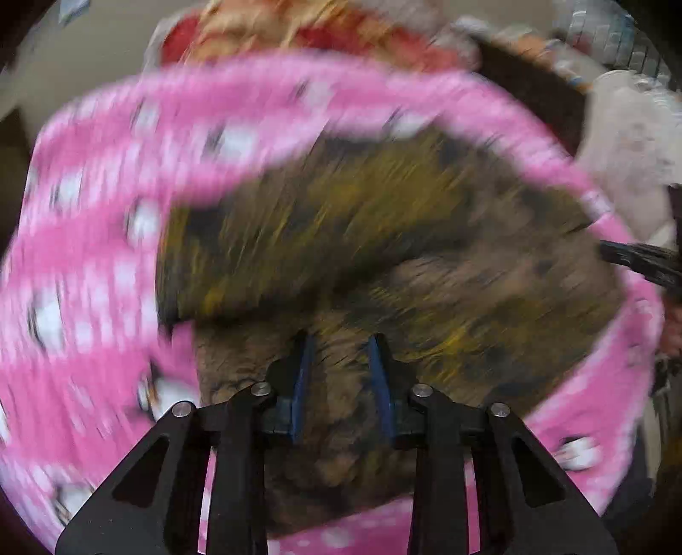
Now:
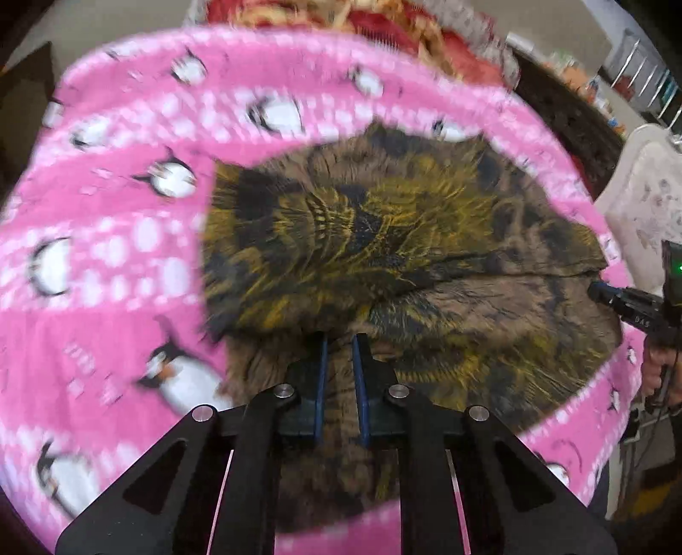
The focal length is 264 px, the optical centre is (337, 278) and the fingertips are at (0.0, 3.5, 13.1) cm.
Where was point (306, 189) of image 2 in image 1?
[252, 209]
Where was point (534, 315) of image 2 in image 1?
[522, 284]
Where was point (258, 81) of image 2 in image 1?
[210, 115]
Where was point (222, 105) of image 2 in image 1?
[178, 145]
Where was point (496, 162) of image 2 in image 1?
[461, 141]
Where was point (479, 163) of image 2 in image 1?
[441, 146]
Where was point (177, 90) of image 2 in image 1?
[136, 139]
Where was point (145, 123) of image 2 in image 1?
[111, 175]
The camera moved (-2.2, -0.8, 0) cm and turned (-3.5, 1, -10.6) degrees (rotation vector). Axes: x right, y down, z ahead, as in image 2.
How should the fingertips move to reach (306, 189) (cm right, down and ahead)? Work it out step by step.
In image 1: (252, 209)
Lens distortion: too large to triangulate
Estimated depth ≈ 15.7 cm
Right of the camera ≈ -1.9 cm
Down from the camera ≈ -5.5 cm
From the fingertips = (right, down, depth) - fingertips = (-1.9, -5.5, 15.7) - (0.0, 3.5, 13.1) = (-1.9, -9.0, 2.6) cm
Would the fingertips close on that exact spot? no
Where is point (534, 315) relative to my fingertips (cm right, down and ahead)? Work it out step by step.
In image 1: (522, 284)
Lens distortion: too large to triangulate
Estimated depth ≈ 15.8 cm
Right of the camera ≈ 15.0 cm
Down from the camera ≈ 2.9 cm
From the fingertips = (right, down, depth) - fingertips = (15.0, 2.9, 15.8) - (0.0, 3.5, 13.1) = (15.0, -0.6, 2.7) cm
Would the fingertips close on that exact spot? no
